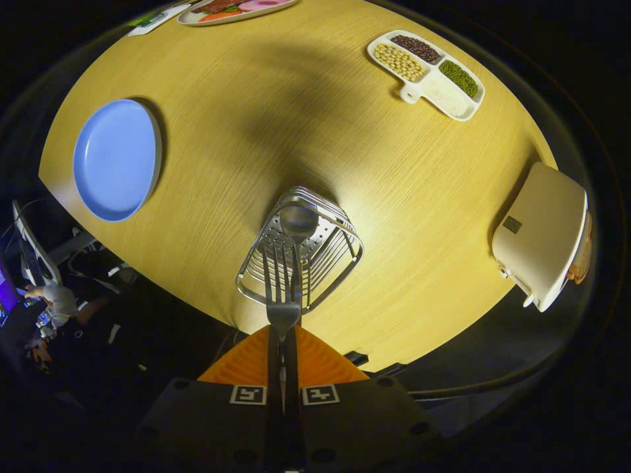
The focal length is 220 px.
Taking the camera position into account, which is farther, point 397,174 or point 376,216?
point 376,216

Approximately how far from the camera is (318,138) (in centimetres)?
20.3

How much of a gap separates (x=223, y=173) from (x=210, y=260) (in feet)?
0.453

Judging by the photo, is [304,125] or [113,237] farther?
[113,237]

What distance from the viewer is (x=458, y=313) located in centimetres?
31.9

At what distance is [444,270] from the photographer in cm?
27.5

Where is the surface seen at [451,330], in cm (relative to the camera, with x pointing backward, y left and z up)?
(-34.5, -29.6, -21.7)

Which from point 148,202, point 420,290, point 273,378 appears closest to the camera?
point 273,378

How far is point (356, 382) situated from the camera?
63mm

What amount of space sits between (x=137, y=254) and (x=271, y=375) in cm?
33.4

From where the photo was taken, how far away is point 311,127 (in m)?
0.198

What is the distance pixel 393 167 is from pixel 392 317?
0.858 ft

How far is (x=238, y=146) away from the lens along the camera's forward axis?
0.670 ft

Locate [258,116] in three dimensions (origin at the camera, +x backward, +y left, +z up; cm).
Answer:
(-19.1, 5.5, 14.8)

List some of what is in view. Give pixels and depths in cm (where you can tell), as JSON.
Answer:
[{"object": "blue plate", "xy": [116, 157], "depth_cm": 18.4}, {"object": "holder", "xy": [300, 252]}, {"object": "white divided dish", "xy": [430, 73]}, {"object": "spoon", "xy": [298, 223]}, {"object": "white appliance", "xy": [542, 232]}, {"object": "fork", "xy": [283, 290]}]

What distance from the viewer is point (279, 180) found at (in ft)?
0.734

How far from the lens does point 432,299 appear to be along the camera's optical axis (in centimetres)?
30.1

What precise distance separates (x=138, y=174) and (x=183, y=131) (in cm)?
9.1
